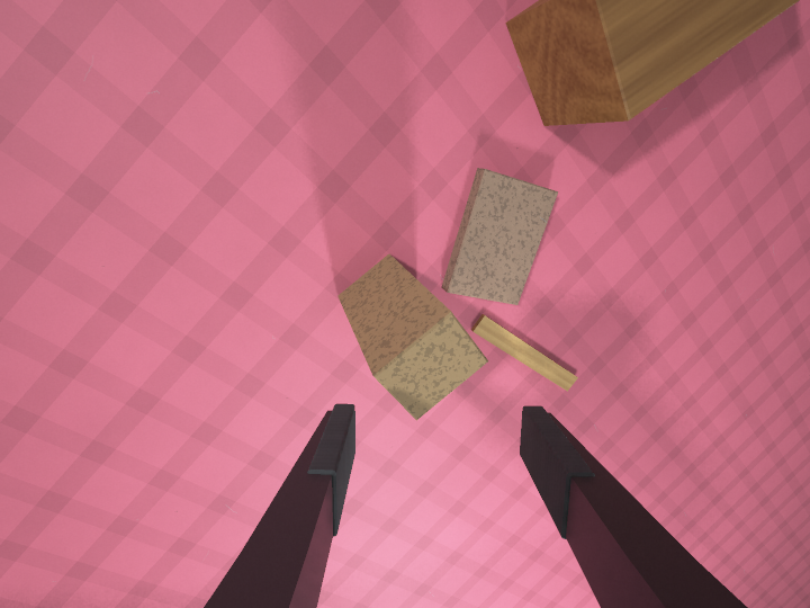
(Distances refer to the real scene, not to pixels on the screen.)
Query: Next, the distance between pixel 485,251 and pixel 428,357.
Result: ~103mm.
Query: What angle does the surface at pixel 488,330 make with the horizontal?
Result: ~0°.
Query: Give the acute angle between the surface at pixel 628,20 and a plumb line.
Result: ~90°.
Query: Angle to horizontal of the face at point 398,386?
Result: ~0°.
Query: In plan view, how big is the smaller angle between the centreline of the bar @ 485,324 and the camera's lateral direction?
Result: ~36°.
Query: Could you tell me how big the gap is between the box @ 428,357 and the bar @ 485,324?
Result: ~47mm.
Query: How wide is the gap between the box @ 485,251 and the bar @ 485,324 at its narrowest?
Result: ~12mm.
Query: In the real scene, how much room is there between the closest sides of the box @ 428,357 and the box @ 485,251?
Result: ~15mm.
